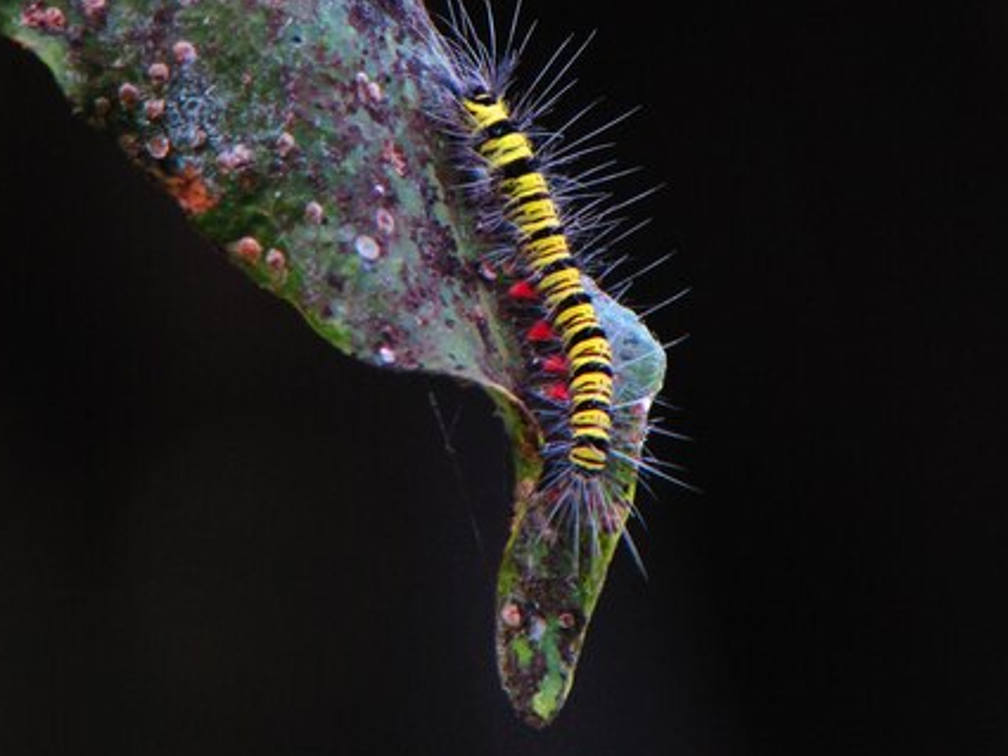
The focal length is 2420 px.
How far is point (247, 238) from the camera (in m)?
0.128
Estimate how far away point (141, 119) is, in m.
0.128
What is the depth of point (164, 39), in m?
0.129
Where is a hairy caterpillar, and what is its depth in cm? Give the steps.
Position in the image: (544, 257)
Opposite edges: (487, 1), (610, 532)
Span in the image = √((610 − 487)² + (532 − 1)²) = 545 px
True span ≈ 3.3 cm
Depth = focal length × true span / span in the image = 2420 × 3.3 / 545 = 14.7 cm
